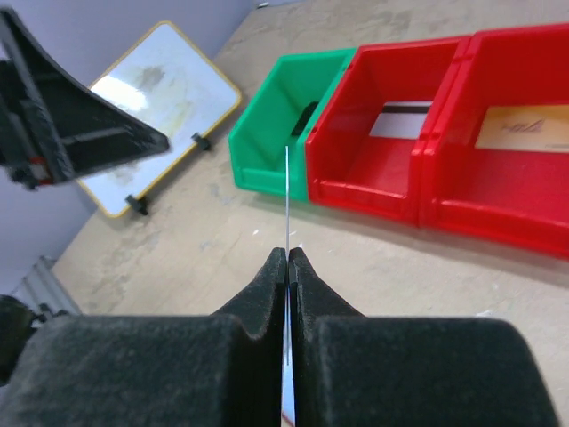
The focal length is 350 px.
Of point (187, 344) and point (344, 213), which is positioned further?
point (344, 213)

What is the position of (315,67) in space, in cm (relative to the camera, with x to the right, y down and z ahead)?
(3.1, -19.0, 43.7)

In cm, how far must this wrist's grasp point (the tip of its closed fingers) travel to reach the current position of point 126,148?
16.4

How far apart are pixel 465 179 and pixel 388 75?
151mm

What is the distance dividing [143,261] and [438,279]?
41.0cm

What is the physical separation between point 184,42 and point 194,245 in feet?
1.174

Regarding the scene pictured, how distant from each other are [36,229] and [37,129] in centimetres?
56.7

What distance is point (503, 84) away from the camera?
1.074 ft

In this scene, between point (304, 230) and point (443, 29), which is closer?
point (304, 230)

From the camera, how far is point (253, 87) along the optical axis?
61.6cm

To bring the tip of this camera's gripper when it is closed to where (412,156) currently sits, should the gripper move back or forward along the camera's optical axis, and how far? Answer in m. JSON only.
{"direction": "forward", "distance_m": 0.131}

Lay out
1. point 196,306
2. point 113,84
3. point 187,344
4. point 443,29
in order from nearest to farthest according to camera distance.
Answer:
point 187,344 < point 196,306 < point 443,29 < point 113,84

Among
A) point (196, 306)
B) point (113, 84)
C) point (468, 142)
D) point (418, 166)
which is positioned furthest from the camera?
point (113, 84)

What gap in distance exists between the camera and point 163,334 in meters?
0.034

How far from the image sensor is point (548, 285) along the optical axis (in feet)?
0.844

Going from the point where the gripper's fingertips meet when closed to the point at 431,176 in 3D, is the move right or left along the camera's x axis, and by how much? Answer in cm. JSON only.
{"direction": "right", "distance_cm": 11.3}

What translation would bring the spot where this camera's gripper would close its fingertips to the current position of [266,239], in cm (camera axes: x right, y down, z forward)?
(-2.8, 1.0, 26.9)

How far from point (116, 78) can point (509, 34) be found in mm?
575

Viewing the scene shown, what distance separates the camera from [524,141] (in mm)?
315

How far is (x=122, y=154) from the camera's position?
0.244m

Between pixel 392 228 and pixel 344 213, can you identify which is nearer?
pixel 392 228

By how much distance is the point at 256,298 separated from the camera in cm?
9.1

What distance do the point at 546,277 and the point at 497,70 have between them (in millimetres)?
190

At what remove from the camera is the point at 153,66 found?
0.589 meters

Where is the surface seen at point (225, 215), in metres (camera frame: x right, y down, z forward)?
(-0.089, -0.004, 0.478)

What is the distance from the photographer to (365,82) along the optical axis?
0.394 m

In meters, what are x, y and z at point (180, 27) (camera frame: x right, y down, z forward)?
(-0.238, -0.411, 0.745)
